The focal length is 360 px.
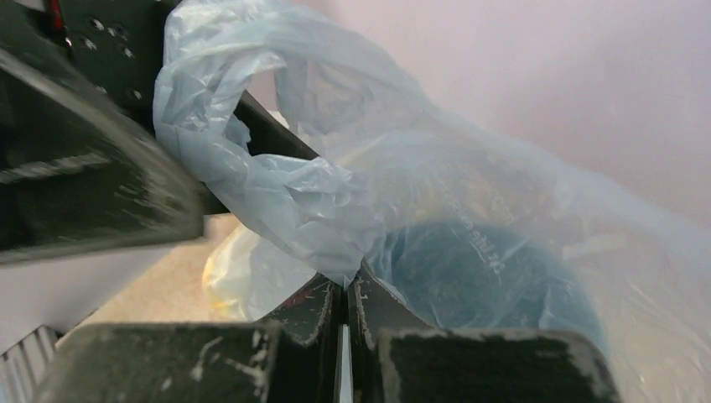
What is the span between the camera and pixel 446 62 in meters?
0.536

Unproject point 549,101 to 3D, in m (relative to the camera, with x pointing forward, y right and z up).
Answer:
(0.461, 0.248, 0.131)

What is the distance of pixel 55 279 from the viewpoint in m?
0.714

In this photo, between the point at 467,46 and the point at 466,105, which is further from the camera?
the point at 466,105

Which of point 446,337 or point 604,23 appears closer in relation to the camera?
point 446,337

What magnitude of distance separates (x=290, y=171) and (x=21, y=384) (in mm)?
871

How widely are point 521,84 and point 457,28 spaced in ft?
0.374

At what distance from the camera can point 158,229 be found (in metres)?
0.090

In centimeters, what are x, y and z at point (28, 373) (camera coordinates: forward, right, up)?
(67.2, -61.2, -31.6)

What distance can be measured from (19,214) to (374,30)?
57.9 centimetres

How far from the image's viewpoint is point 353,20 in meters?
0.610

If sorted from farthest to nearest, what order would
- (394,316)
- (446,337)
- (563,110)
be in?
1. (563,110)
2. (394,316)
3. (446,337)

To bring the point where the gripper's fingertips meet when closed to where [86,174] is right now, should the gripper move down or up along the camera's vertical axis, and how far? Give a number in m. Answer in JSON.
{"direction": "up", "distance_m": 0.028}

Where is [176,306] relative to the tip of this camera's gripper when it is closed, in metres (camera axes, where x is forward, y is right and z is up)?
(0.564, -0.351, -0.181)

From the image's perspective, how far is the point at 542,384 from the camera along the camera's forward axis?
30 millimetres

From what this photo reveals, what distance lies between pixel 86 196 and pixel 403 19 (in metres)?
0.536

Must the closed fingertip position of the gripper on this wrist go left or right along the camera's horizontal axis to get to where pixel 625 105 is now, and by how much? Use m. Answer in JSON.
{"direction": "right", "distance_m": 0.306}

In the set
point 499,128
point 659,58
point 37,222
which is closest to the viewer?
point 37,222

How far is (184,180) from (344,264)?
0.180ft

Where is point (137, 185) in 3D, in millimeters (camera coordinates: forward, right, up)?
(90, -55, 5)

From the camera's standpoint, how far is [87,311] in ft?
2.574

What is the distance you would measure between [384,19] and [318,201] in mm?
533

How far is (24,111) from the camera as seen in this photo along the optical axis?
101 millimetres

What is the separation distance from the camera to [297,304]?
0.088 meters

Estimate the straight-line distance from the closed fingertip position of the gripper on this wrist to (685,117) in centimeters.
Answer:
42.3

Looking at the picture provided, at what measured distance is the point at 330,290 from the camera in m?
0.099

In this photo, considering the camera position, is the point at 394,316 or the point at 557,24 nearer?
the point at 394,316
